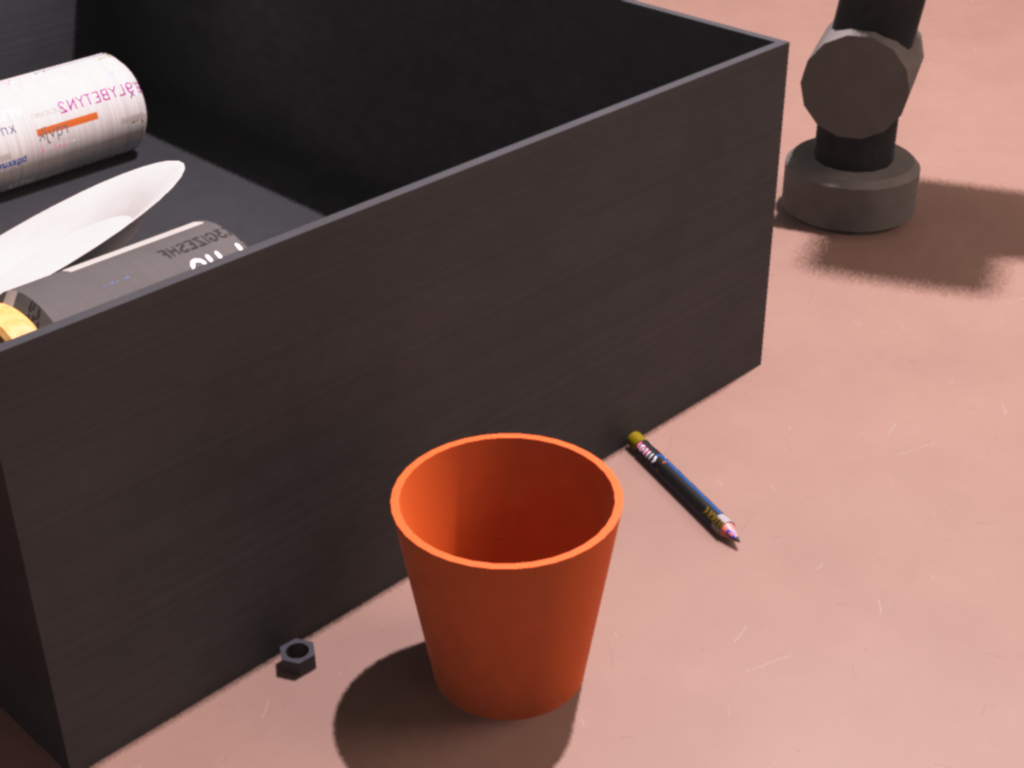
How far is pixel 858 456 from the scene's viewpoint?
0.69 meters

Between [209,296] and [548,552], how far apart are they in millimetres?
171

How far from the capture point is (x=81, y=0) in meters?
1.08

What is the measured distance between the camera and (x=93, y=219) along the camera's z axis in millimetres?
847

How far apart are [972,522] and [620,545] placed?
15.5cm

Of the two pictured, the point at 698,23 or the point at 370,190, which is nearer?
the point at 698,23

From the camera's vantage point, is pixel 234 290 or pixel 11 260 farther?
pixel 11 260

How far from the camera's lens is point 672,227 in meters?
0.67

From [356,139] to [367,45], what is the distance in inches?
2.61

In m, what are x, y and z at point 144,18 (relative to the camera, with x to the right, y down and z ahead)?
(-0.261, -0.260, 1.061)

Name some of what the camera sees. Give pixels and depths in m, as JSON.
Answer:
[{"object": "nut", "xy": [297, 651], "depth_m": 0.577}]

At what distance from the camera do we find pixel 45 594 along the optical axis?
1.598 ft

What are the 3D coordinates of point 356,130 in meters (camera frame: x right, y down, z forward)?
(-0.097, -0.158, 0.931)

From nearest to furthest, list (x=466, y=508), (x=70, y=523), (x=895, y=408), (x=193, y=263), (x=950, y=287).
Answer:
1. (x=70, y=523)
2. (x=466, y=508)
3. (x=193, y=263)
4. (x=895, y=408)
5. (x=950, y=287)

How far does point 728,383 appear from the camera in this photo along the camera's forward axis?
0.75 metres

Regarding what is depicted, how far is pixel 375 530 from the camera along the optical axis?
595 millimetres

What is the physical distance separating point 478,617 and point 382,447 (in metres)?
0.10

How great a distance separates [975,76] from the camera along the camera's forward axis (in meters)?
1.13
